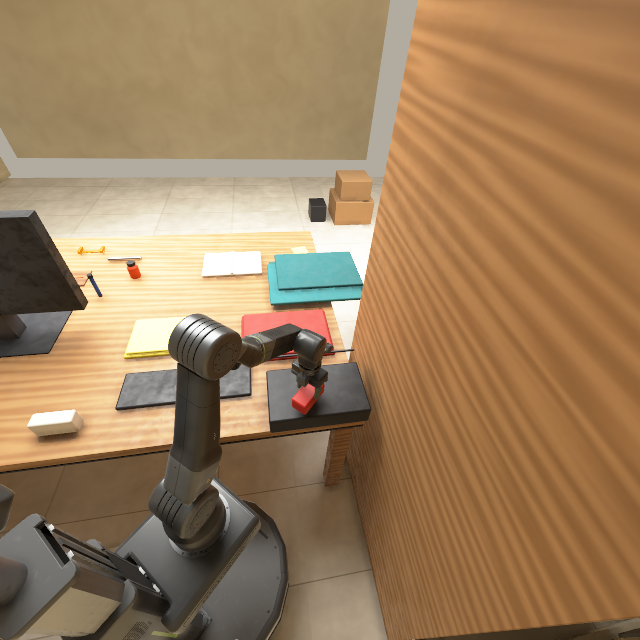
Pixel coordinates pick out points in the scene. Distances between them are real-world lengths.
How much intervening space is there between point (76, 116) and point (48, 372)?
16.400 ft

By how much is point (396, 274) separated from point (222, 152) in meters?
5.17

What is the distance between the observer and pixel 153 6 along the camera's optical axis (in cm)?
386.8

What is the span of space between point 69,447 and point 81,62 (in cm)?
528.7

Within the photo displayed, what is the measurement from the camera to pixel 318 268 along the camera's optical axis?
1770 millimetres

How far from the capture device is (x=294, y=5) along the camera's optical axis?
13.338ft

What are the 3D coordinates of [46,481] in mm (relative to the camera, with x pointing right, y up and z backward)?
(-1406, -830, -1652)

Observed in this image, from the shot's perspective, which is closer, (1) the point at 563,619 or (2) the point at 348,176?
(1) the point at 563,619

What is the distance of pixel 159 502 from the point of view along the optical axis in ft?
2.38

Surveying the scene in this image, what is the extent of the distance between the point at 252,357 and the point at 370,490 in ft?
3.28

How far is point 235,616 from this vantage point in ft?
3.77

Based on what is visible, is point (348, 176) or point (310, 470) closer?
point (310, 470)

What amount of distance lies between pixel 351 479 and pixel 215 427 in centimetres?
127.8

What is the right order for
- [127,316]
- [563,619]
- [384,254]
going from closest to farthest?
[563,619], [384,254], [127,316]

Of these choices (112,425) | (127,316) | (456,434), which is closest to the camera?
(456,434)

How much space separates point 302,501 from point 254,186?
159.04 inches

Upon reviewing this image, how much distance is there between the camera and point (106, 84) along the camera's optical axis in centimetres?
429.0

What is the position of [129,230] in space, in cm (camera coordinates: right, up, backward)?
(-204.1, 95.9, -344.3)

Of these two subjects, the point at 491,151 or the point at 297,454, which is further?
the point at 297,454

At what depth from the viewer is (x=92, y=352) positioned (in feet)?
4.38

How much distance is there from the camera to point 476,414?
2.014 feet

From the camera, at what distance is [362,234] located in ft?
12.07

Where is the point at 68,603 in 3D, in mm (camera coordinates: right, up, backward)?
(-375, -423, -480)
